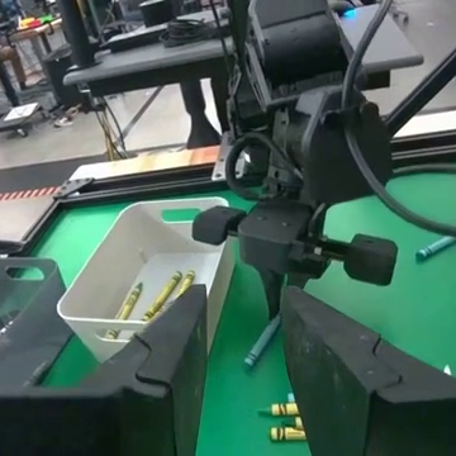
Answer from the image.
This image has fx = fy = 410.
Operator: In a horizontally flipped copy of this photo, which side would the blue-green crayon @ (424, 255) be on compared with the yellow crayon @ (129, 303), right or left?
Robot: Left
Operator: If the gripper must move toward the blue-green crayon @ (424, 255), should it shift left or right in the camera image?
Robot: Right
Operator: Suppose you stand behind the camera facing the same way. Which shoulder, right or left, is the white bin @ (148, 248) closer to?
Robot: Left
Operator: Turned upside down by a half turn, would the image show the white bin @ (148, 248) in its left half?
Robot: No
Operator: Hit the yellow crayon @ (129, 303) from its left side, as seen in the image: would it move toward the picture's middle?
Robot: Yes
